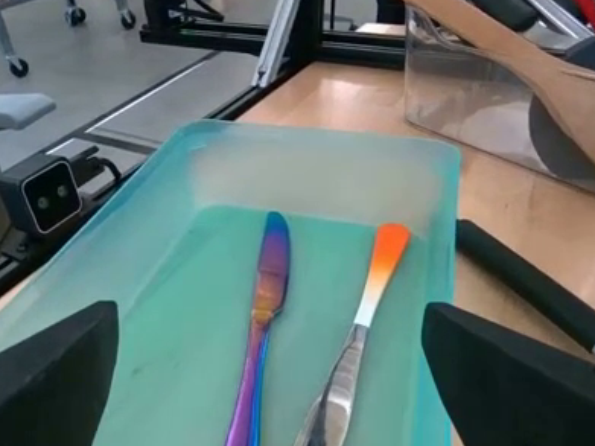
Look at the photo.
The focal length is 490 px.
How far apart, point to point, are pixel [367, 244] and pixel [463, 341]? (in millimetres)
about 253 mm
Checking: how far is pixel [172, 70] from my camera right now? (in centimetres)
about 309.9 cm
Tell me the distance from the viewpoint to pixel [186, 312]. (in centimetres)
about 29.3 cm
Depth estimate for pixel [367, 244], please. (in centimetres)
about 34.8 cm
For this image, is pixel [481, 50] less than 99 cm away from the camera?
yes
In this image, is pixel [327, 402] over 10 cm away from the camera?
yes
